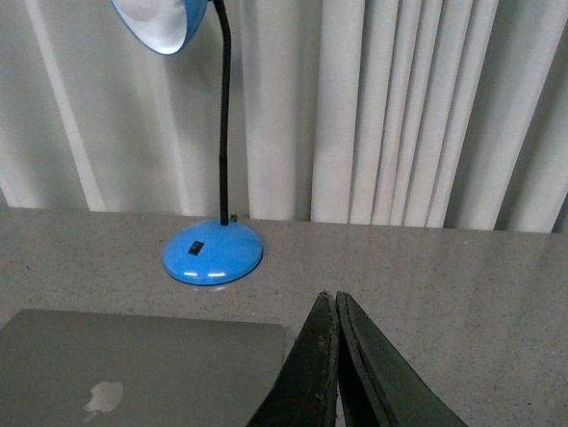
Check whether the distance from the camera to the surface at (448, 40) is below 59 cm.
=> yes
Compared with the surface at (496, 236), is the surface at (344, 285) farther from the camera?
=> no
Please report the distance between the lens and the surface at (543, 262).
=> 53.6 cm
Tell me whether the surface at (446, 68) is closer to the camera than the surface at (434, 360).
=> no
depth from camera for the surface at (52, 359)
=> 39.1 cm
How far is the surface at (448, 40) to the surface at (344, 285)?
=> 32.9 cm
